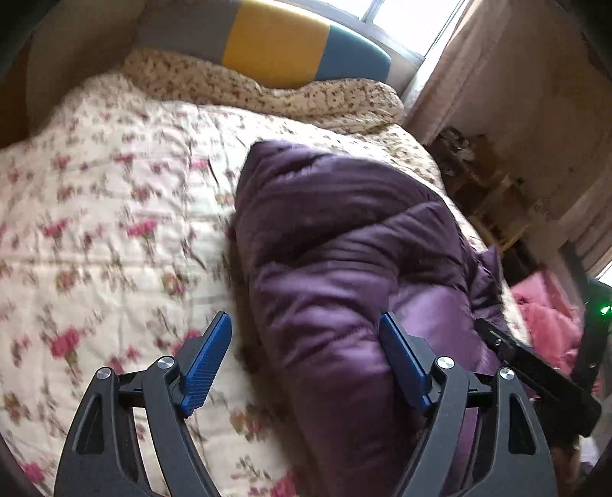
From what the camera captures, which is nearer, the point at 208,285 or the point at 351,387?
the point at 351,387

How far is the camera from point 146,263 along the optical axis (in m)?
0.155

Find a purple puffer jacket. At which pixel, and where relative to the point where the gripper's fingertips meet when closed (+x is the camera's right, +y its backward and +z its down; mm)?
[337, 245], offset (18, -8, -41)

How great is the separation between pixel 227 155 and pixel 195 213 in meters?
0.132

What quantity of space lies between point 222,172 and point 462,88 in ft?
5.064

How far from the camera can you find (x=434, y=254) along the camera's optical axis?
0.460 ft

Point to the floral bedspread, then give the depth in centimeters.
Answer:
[115,229], 15.4 centimeters

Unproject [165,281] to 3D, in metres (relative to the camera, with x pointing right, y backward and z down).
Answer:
(-0.107, -0.154, 0.020)

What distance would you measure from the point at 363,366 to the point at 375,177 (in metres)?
0.119

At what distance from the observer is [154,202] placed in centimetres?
19.2

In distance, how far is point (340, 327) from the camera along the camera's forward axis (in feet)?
0.359

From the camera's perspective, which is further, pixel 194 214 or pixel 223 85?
pixel 223 85

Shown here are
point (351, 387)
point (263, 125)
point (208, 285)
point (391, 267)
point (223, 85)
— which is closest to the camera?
point (351, 387)

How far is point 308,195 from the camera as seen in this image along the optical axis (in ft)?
0.487

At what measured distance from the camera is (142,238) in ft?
0.538

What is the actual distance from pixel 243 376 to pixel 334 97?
40.66 inches

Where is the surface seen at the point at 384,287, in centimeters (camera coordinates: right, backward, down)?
(4.3, -12.6, 1.8)

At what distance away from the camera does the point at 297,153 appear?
0.164 metres

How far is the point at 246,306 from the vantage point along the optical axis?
0.574 ft
